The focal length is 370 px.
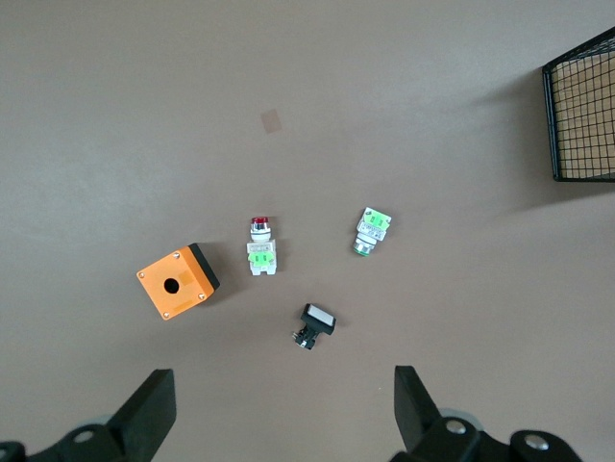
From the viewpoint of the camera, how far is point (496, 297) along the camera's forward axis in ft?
1.80

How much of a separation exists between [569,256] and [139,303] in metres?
0.65

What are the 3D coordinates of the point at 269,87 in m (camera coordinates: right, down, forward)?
(-0.057, -0.206, 0.518)

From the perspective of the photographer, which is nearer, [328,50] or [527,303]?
[328,50]

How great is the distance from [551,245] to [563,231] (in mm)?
26

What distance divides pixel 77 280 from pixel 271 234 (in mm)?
316

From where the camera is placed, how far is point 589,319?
545 mm

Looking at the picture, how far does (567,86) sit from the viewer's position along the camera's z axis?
492mm

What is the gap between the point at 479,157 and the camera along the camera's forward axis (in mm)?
518

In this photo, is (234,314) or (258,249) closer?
(258,249)

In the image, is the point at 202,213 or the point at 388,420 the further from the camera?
the point at 388,420

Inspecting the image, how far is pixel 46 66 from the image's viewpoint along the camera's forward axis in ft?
1.73

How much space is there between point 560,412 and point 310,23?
2.243 feet

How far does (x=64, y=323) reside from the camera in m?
0.59

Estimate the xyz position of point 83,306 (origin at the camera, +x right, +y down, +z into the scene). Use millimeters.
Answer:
(-359, 112, 583)

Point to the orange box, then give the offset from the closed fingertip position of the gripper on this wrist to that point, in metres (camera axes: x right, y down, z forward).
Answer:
[176,281], offset (-0.175, 0.002, 0.348)

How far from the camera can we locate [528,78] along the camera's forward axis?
0.50 metres

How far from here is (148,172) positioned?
54.5cm
